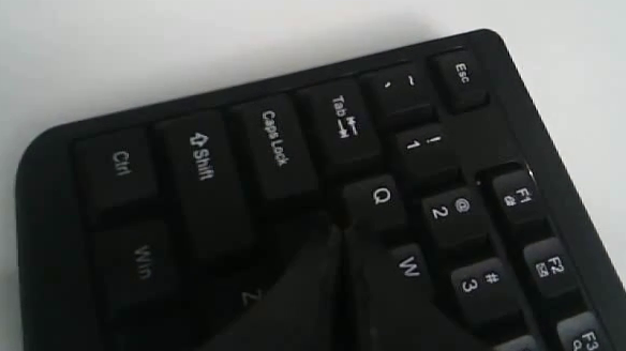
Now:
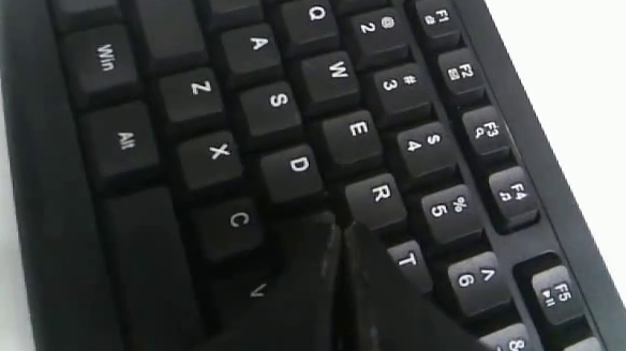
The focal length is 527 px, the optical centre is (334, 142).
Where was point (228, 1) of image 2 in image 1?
[283, 185]
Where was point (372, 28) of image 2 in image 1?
[445, 212]
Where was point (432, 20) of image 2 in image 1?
[512, 201]
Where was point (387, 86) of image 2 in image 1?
[466, 286]
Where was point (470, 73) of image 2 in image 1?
[559, 267]
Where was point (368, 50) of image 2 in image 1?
[442, 241]
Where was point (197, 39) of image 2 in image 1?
[248, 234]
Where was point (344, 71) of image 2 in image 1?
[416, 268]
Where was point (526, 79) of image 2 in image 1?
[608, 249]
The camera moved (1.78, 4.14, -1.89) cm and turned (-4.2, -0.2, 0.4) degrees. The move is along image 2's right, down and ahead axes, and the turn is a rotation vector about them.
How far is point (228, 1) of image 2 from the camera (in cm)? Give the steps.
Same point in image 1: (283, 185)
Lens distortion: small
With the camera's turn undone = (283, 185) rotated by (4.2, 0.2, -0.4) degrees = (285, 147)
Parallax in y = 147 - 1 = 146 px
Pixels from centre = 147 - 142 = 5 px
Depth = (focal length · move down - pixels from centre · move ahead) / parallax = (527 · 4.14 - 5 · (-1.89)) / 146 = (2181.78 - (-9.45)) / 146 = 2191.23 / 146 = 15.0 cm
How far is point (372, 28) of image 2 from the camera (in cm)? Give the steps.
Same point in image 1: (445, 212)
Lens distortion: small
With the camera's turn undone = (445, 212) rotated by (4.2, 0.2, -0.4) degrees = (446, 172)
Parallax in y = 172 - 28 = 144 px
Pixels from centre = 172 - 142 = 30 px
Depth = (focal length · move down - pixels from centre · move ahead) / parallax = (527 · 4.14 - 30 · (-1.89)) / 144 = (2181.78 - (-56.7)) / 144 = 2238.48 / 144 = 15.5 cm
